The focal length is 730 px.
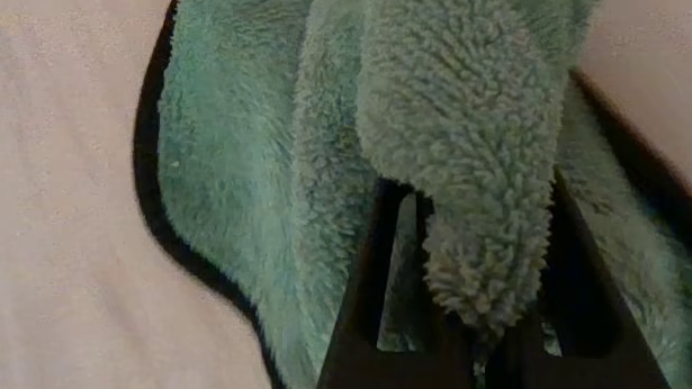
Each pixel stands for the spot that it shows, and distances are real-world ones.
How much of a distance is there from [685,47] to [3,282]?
18.7 centimetres

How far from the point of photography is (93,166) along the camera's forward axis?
8.02 inches

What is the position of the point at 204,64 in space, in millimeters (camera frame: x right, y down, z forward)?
(-31, -29, 165)

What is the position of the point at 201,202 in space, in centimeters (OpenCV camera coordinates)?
(-3.3, 0.2, 17.4)

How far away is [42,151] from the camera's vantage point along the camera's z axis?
0.687 ft

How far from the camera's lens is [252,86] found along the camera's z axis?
15.5cm

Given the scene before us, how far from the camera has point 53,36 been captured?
21.2cm

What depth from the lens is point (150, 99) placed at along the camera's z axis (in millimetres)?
194

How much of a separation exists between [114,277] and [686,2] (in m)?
0.158

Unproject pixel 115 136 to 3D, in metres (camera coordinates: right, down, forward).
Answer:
(-0.062, -0.016, 0.202)

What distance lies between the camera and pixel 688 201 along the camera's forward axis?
15.3 cm

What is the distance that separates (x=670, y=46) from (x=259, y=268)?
4.16 inches

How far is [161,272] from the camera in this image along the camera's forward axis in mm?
194

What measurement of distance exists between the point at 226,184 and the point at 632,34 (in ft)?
0.327

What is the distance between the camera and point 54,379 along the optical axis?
0.201 m

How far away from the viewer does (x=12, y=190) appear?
0.211 m
